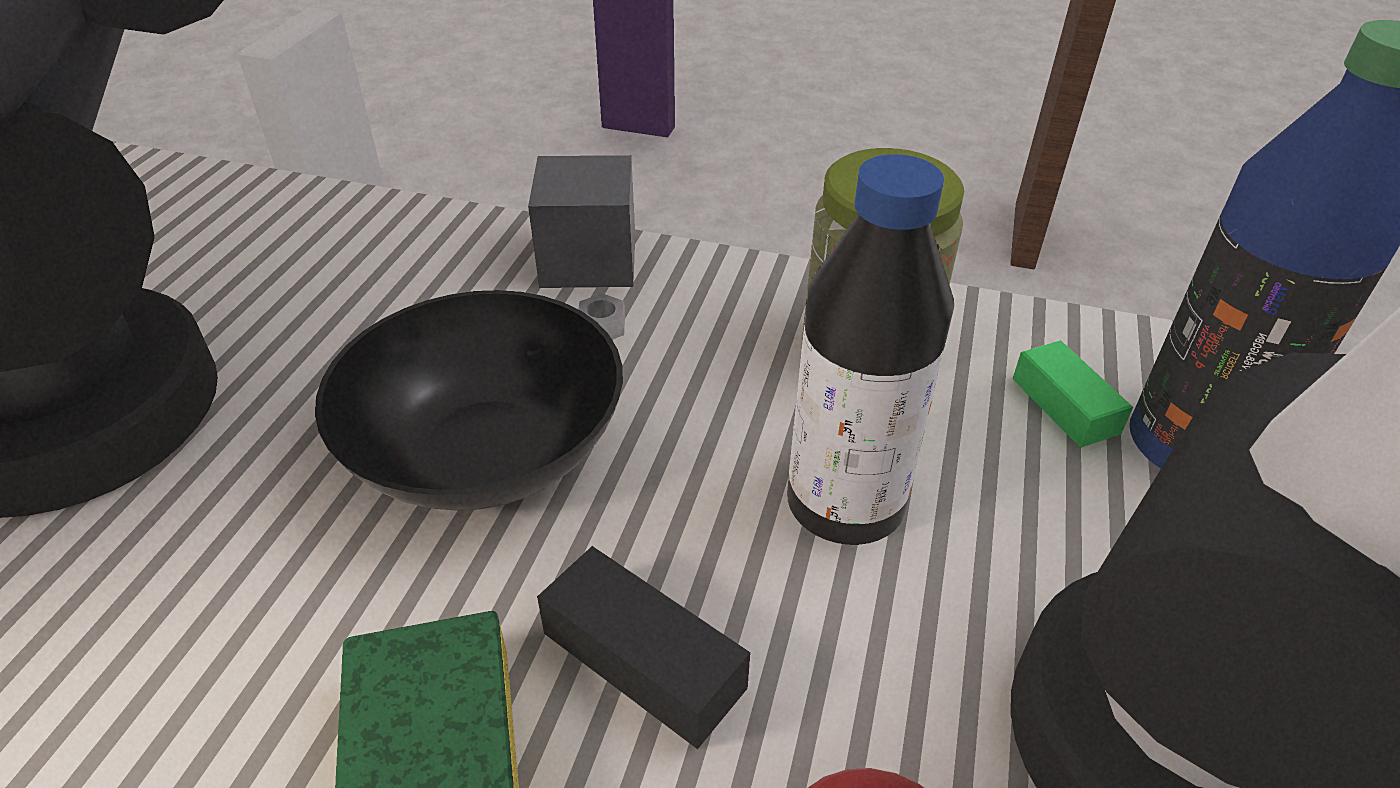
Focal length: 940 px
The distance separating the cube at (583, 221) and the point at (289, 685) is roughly 28.9 cm.
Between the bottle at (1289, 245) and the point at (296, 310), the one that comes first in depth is the bottle at (1289, 245).
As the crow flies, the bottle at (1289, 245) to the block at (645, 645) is 29.8 cm.
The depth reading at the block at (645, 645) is 36.3 cm.
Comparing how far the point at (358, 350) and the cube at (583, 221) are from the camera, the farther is the cube at (583, 221).
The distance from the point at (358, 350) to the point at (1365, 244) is 44.0 cm.
